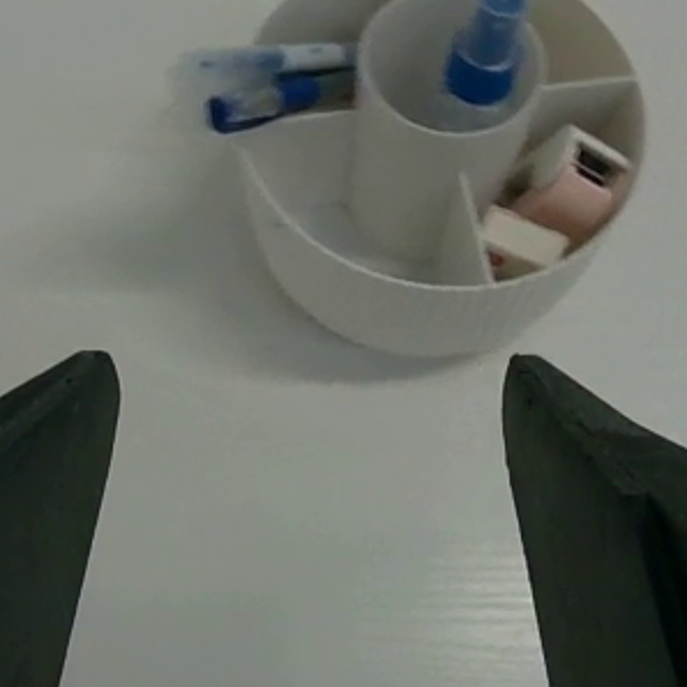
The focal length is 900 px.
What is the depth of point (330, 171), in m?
0.350
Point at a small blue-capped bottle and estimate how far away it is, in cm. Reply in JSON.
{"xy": [485, 58], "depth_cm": 27.5}
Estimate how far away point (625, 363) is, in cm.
37.5
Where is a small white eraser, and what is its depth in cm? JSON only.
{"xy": [522, 247], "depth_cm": 31.0}
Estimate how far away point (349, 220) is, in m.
0.375
